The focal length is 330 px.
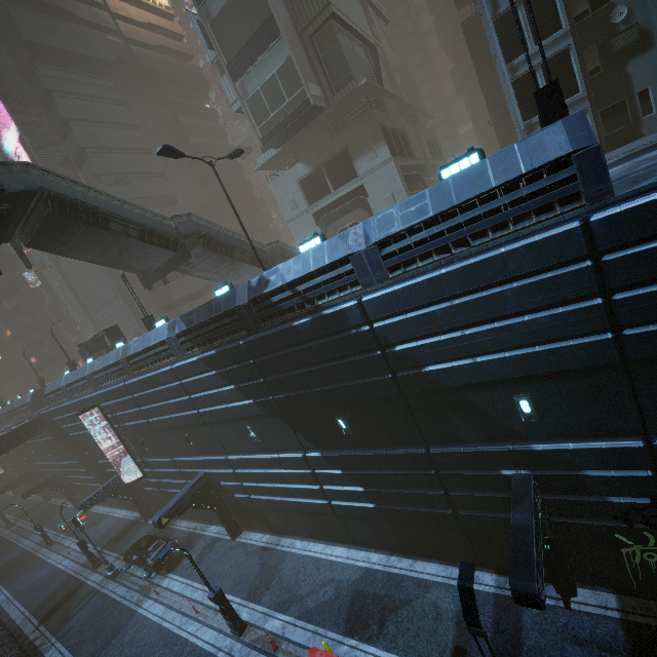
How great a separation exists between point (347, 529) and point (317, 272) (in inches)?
514

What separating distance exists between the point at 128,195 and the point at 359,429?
39788 mm

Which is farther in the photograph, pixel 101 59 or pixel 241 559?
pixel 101 59

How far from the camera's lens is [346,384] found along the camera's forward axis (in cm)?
1231

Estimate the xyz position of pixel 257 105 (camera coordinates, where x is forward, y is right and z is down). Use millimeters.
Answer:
(27234, -5915, -18511)

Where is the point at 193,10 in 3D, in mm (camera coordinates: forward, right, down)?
(29188, -11994, -28230)

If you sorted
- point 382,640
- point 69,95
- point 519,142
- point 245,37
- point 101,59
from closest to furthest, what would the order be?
point 519,142, point 382,640, point 245,37, point 69,95, point 101,59

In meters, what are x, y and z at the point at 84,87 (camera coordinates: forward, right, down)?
(37.03, -27.48, -27.14)

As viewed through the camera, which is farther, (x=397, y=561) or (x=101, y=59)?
(x=101, y=59)

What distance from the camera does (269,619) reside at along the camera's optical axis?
15.1 m

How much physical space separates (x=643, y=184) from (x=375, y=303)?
663 centimetres

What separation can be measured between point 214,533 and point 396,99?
1559 inches

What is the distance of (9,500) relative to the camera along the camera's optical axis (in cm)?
5481

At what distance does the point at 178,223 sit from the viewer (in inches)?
733

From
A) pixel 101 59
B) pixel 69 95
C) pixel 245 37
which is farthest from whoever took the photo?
pixel 101 59

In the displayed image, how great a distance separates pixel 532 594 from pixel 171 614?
19.2 m

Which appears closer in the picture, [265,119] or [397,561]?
[397,561]

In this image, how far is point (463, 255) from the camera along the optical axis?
29.6 ft

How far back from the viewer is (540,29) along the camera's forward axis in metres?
16.2

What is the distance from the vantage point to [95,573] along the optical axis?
80.6 feet

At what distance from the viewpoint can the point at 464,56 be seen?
55875 mm

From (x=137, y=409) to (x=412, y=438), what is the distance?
1841cm

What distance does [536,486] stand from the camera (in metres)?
10.2
